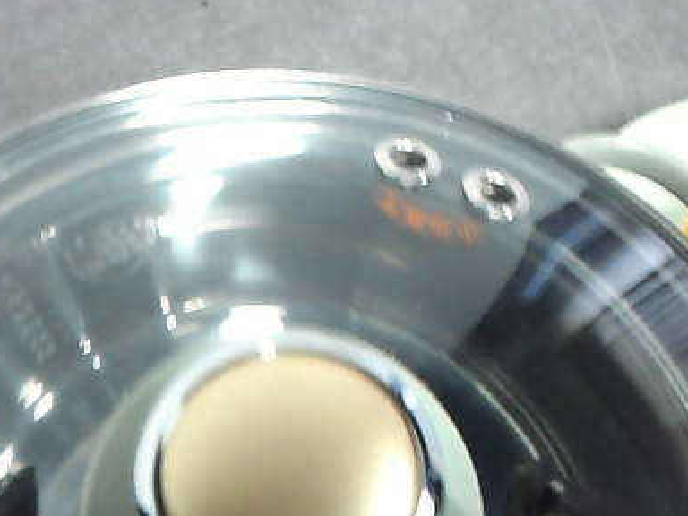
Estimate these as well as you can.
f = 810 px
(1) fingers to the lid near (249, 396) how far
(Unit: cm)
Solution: 1.7 centimetres
